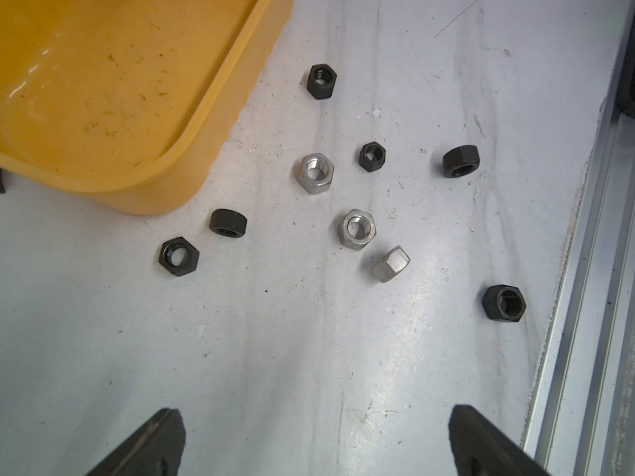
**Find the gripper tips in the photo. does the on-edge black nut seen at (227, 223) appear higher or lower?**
higher

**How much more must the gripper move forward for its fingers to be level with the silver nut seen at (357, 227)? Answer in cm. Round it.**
13

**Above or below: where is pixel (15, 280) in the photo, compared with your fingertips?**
above

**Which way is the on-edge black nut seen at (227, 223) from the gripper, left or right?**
left

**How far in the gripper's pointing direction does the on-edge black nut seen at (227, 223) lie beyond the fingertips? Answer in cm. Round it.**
10

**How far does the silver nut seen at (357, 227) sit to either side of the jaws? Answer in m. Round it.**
right: 0.04

